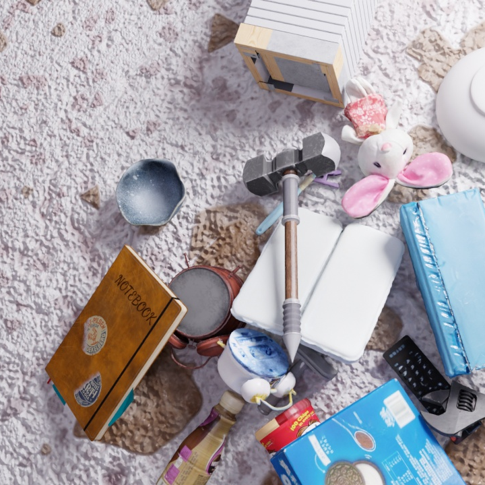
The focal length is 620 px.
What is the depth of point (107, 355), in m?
0.878
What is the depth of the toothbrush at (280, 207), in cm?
91.3
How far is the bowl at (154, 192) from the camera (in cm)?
94.5
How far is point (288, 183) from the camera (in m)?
0.802
